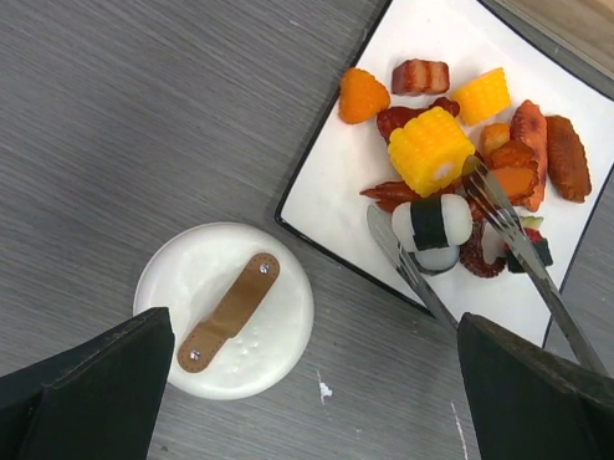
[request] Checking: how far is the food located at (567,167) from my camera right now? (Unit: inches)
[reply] 13.7
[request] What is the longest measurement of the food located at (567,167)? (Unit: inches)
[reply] 2.5
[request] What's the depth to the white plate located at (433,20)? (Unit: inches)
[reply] 13.2
